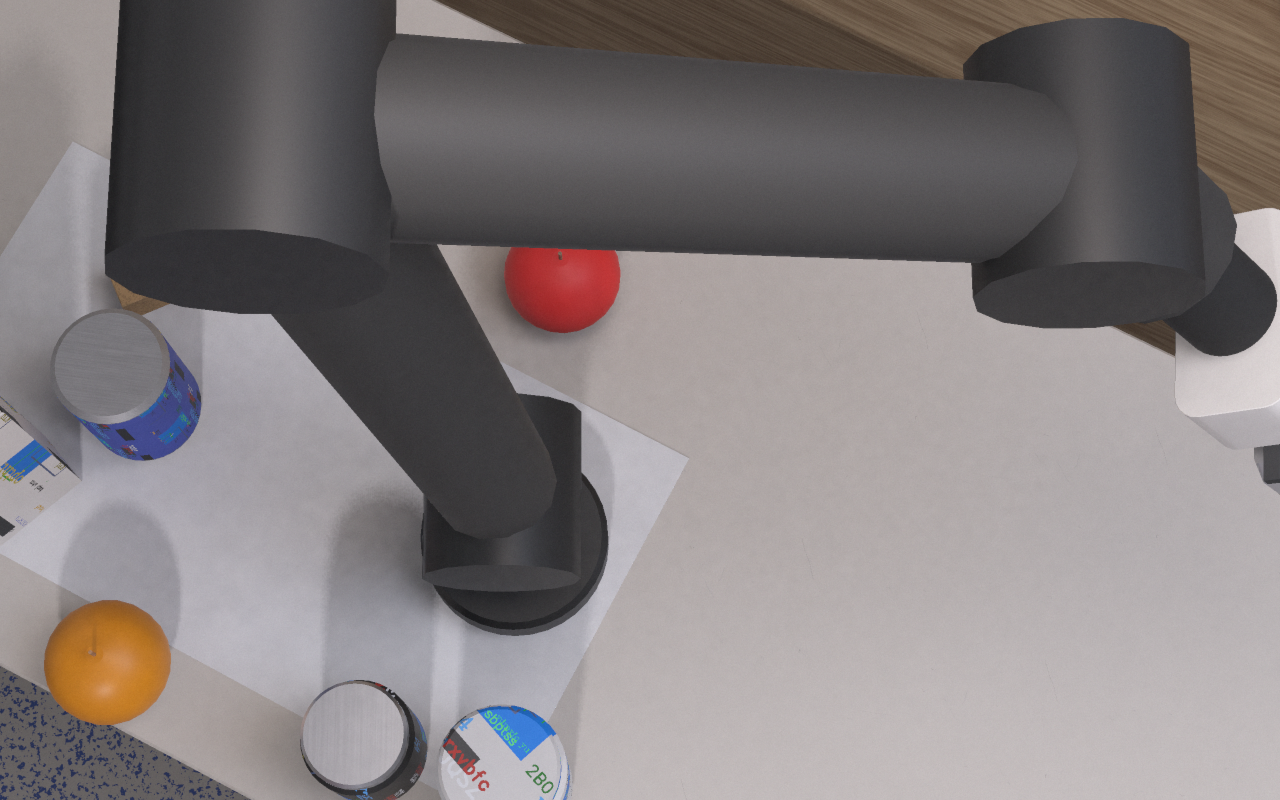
How far back from the lens is the can at (125, 384)? Report lengths in meters. Just the number. -> 1.4
teleop here, will the can at (125, 384) fit between the pads at 0.15 metres open? Reply YES or NO. -> YES
